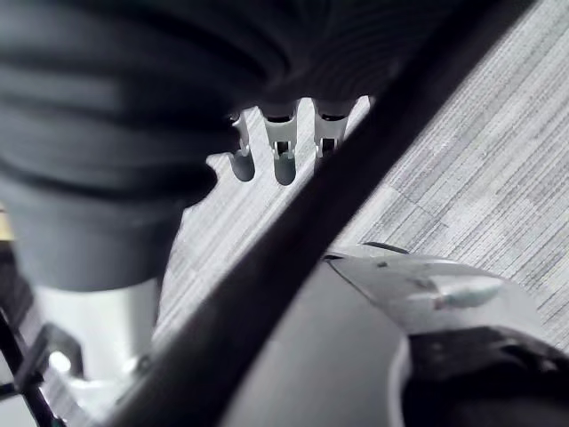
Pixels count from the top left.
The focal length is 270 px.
**What is the distance between the surface at <404, 340> and the surface at <223, 189>, measured point to point? Round it. Don't use digits.**
Sixty-three centimetres

**I want to know how far the surface at <399, 124> is from the camera. Round it. Don't use digits.**
Seven centimetres

**What is the distance between the camera and the surface at <225, 366>? Round it. Don't use digits.**
Six centimetres

**Is the surface at <27, 70> farther from the camera than the surface at <207, 313>, or is it the other way around?**
The surface at <207, 313>

**the depth at the surface at <223, 189>? Round it. Don't use digits.**
Sixty-six centimetres

